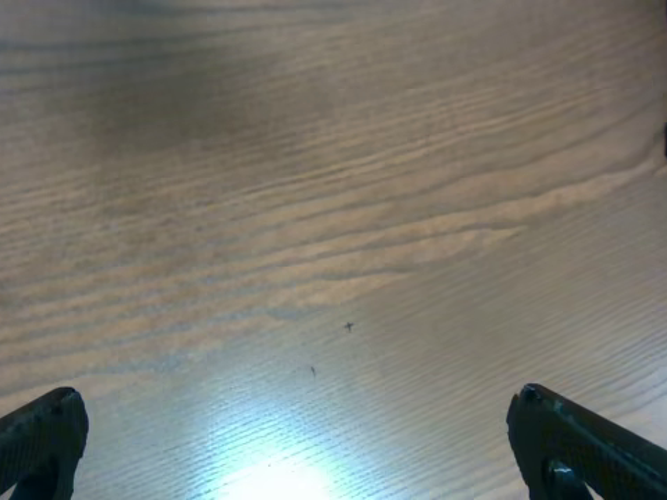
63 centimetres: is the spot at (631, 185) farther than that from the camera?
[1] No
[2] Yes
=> 1
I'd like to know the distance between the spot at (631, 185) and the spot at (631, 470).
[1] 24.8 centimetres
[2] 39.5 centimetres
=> 2
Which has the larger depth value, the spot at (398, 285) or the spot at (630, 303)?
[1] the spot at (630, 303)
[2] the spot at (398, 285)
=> 1
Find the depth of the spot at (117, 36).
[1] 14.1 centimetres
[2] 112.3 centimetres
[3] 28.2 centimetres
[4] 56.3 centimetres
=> 3
